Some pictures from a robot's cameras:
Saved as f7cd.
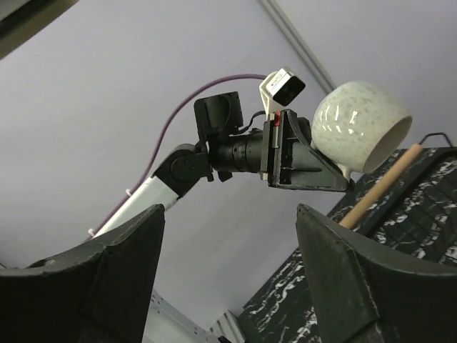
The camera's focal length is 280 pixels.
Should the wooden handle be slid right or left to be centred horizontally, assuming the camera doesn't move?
Left.
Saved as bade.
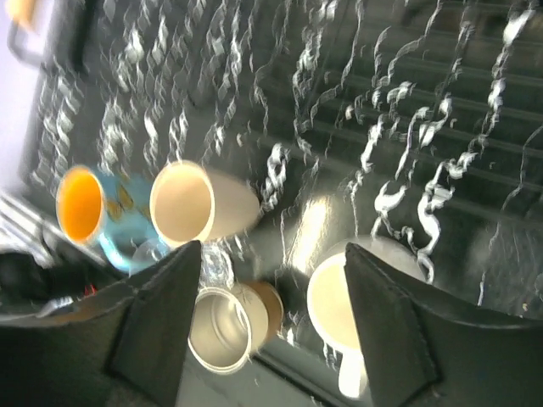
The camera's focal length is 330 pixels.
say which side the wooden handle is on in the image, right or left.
Left.
